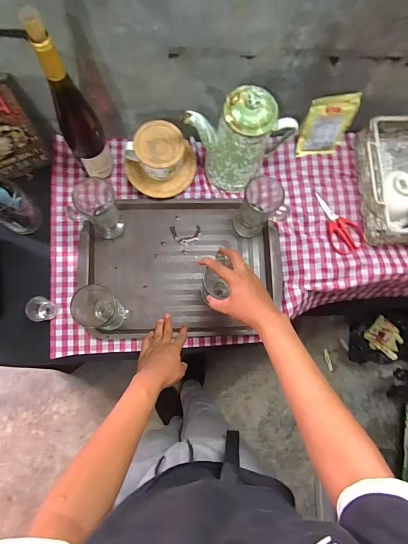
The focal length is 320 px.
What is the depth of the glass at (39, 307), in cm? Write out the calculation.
Endpoints: (24, 309), (57, 309)
Physical span ≈ 6.7 cm
Span in pixels = 57 - 24 = 33 px
Depth = focal length × physical span / span in pixels = 320 × 6.7 / 33 = 65.0 cm
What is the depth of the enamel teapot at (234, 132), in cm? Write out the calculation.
Endpoints: (204, 169), (299, 125)
Physical span ≈ 20.6 cm
Span in pixels = √((299 - 204)² + (169 - 125)²) = 105 px
Depth = focal length × physical span / span in pixels = 320 × 20.6 / 105 = 62.8 cm
